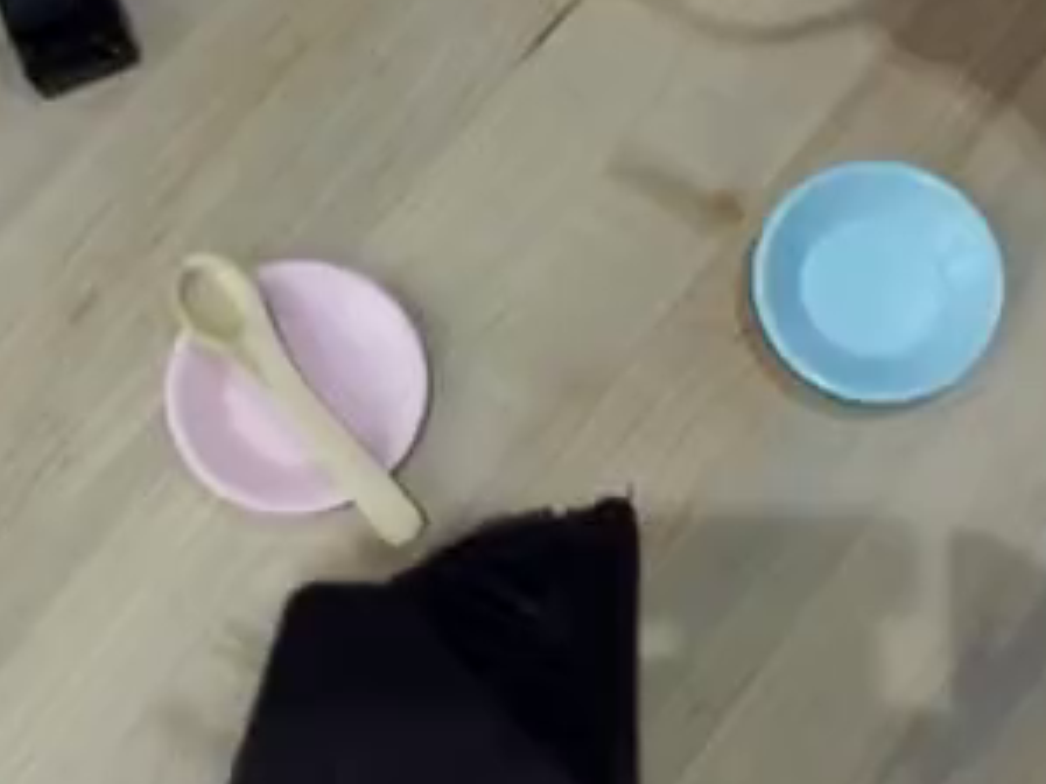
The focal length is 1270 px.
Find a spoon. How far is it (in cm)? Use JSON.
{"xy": [225, 323], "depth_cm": 38.8}
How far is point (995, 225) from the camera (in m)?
0.42
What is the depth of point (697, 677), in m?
0.39
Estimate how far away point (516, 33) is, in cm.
42.4
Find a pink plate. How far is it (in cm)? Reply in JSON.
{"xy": [344, 323], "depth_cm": 39.7}
